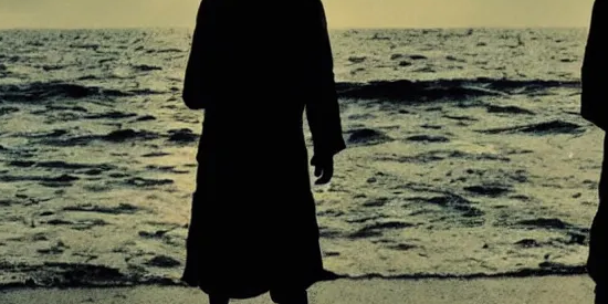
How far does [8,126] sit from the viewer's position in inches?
781

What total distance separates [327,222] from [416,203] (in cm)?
131

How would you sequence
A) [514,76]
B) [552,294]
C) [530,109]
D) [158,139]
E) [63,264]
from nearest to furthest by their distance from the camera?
[552,294] < [63,264] < [158,139] < [530,109] < [514,76]

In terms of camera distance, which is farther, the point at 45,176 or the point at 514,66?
the point at 514,66

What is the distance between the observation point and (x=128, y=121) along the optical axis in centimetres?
1991

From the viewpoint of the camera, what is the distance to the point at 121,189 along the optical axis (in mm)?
10275

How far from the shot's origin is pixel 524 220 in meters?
7.95

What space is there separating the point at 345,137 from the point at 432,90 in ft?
42.7

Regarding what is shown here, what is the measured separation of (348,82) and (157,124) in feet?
44.3

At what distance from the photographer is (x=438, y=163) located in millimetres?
12295

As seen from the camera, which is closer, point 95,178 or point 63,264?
point 63,264

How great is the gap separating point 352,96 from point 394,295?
900 inches

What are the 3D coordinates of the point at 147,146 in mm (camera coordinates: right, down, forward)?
(-2566, -99, 15234)

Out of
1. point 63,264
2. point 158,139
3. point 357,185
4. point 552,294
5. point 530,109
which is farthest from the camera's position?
point 530,109

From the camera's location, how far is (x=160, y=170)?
1200cm

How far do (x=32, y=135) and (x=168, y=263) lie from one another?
1177 cm

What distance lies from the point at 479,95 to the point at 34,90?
47.1 feet

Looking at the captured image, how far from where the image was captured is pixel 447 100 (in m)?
26.0

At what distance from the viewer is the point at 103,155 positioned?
1390cm

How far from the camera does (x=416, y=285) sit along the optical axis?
5418 mm

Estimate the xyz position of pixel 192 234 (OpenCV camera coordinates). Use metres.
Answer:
(-0.50, 0.38, 4.23)

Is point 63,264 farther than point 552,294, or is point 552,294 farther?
point 63,264

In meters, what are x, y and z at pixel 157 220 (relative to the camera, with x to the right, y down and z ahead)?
(-1.30, 0.61, 8.27)
